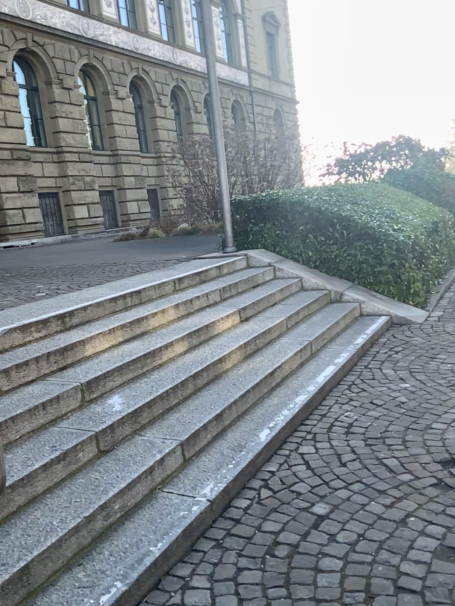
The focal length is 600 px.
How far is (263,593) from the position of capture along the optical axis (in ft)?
7.77

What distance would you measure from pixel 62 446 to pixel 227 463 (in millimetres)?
892

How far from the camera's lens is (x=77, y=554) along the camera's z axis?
2.54m

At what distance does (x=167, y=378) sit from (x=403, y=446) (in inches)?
61.5

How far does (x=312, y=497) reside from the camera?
3.08 m

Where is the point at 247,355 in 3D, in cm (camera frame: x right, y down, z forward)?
(16, 43, 486)

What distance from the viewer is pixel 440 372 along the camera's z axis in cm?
478

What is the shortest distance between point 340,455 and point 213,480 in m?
0.84

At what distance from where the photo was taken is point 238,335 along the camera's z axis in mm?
4836

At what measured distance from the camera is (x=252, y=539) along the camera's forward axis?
274 cm

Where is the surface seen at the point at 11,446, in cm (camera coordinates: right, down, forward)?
(-107, 72, 298)

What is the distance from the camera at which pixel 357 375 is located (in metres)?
4.87

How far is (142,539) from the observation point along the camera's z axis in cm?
265

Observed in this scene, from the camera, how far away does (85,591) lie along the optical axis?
2.32 m

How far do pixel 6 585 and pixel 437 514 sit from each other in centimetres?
190

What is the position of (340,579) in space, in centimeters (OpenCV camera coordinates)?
(45, 110, 241)
